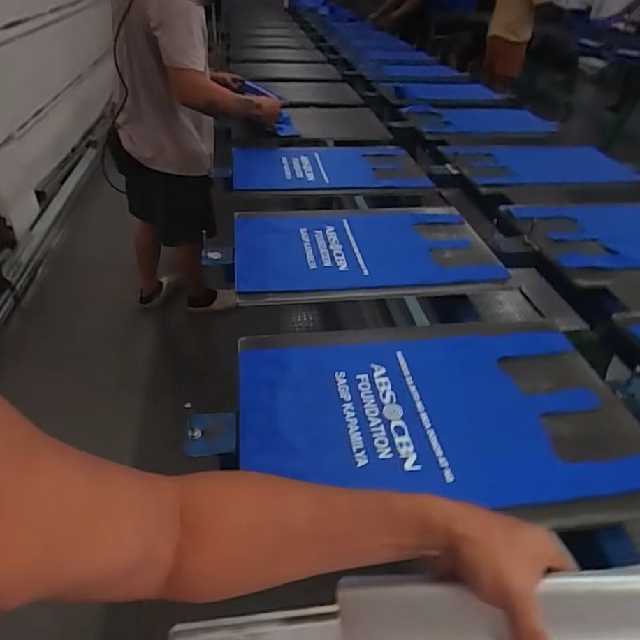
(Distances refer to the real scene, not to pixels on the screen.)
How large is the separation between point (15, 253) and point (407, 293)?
92.24 inches

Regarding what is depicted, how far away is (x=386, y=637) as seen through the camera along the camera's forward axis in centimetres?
36.7

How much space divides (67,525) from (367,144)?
5.289ft

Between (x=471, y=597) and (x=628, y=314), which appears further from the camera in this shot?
(x=628, y=314)

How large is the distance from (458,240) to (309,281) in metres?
0.386

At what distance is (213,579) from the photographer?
0.334 meters

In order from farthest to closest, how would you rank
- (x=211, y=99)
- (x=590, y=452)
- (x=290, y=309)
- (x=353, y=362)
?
(x=290, y=309), (x=211, y=99), (x=353, y=362), (x=590, y=452)

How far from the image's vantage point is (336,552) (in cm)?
35.6

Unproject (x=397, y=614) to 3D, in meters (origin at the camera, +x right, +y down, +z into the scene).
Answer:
(0.060, 0.229, 0.369)

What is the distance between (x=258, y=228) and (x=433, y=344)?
565mm

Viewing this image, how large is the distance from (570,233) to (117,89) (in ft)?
5.243

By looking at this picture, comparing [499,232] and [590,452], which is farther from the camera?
[499,232]

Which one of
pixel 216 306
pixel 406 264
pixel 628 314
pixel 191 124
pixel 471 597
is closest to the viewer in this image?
pixel 471 597

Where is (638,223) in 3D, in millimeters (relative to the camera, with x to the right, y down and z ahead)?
(808, -245, 1201)

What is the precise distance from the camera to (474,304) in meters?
1.019

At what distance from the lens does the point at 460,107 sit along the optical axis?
186.0 centimetres

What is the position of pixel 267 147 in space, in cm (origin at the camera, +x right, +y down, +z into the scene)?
(-17.9, -59.5, 163.2)

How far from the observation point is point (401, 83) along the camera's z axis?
2.274m

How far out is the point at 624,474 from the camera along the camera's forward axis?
2.114ft

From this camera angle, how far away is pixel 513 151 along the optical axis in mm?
1597

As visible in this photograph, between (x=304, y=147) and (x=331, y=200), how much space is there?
13.26 inches

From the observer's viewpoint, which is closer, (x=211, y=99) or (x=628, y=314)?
(x=628, y=314)

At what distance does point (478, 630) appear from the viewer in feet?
1.161
